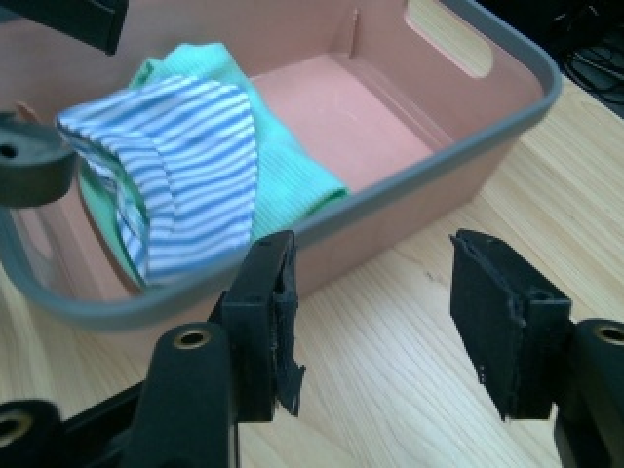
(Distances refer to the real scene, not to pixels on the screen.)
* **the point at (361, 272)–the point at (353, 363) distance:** 54 millimetres
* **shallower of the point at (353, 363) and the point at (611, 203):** The point at (353, 363)
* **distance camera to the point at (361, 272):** 246 millimetres
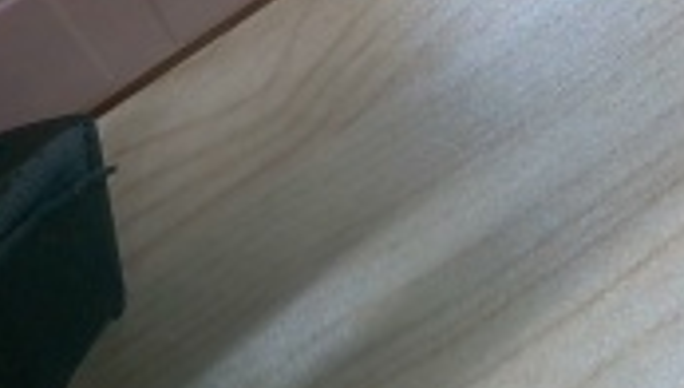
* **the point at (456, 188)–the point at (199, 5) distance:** 36 millimetres
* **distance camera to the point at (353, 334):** 95 millimetres
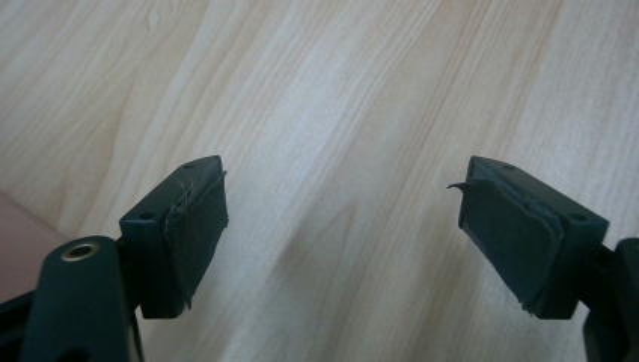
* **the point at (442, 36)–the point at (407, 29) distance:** 16 millimetres
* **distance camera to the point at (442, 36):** 141 millimetres
